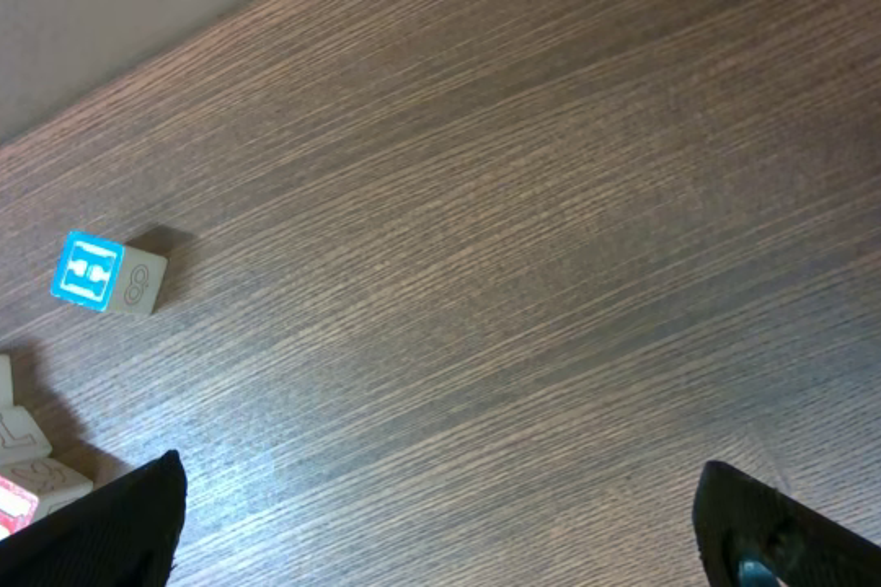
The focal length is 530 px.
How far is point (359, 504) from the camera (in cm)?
23.2
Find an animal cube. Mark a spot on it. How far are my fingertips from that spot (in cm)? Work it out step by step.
Where the fingertips would meet: pixel (439, 486), depth ~ 9.5 cm
Animal cube: pixel (110, 274), depth ~ 22.9 cm
Ahead = object depth - fingertip depth = 22.9 - 9.5 = 13.4 cm
Right of the fingertips ~ -14.4 cm
Down from the fingertips ~ -4.2 cm
Total distance = sqrt(ahead**2 + right**2 + down**2) = sqrt(13.4**2 + (-14.4)**2 + (-4.2)**2) = 20.1 cm
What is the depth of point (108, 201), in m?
0.268
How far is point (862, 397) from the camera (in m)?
0.208
